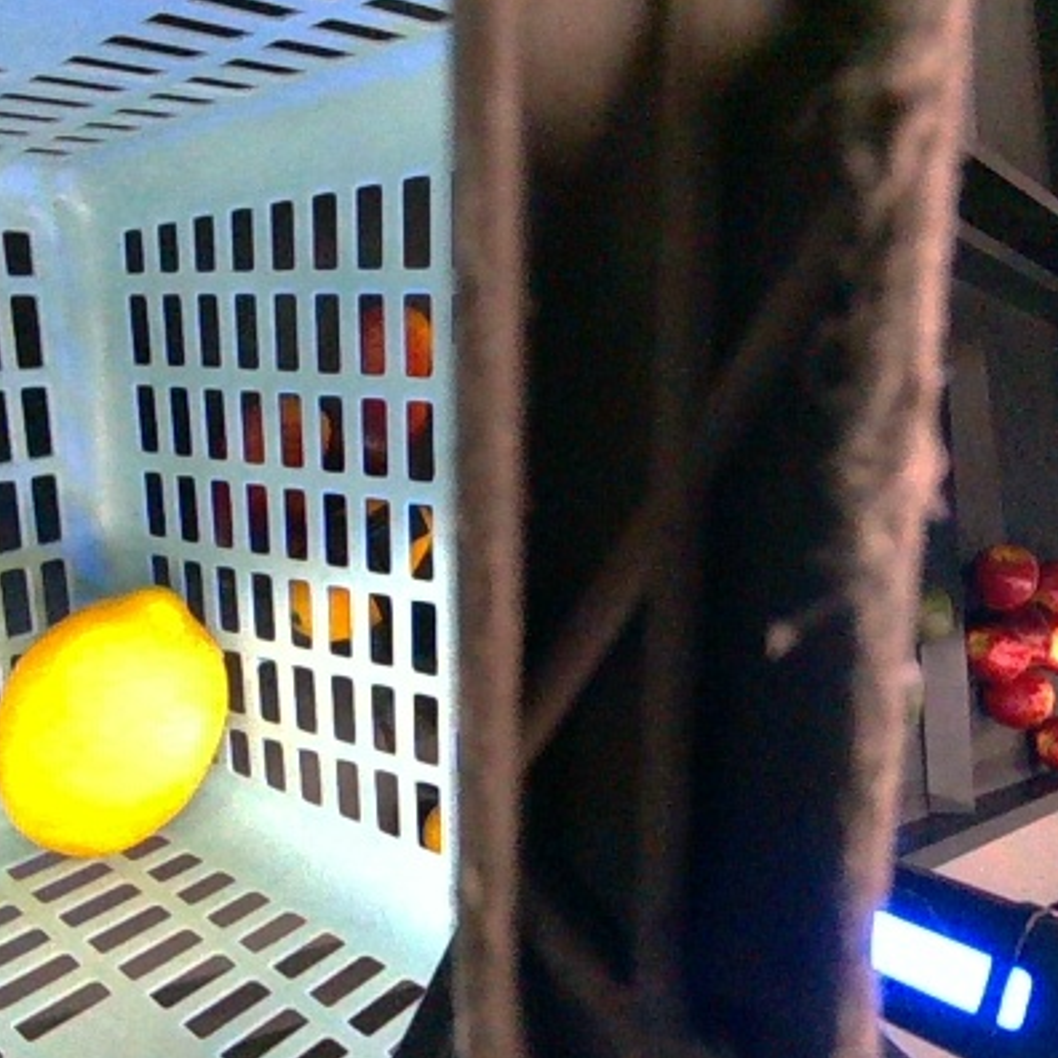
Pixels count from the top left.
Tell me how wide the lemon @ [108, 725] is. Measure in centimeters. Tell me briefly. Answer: I'd put it at 7.6 centimetres.
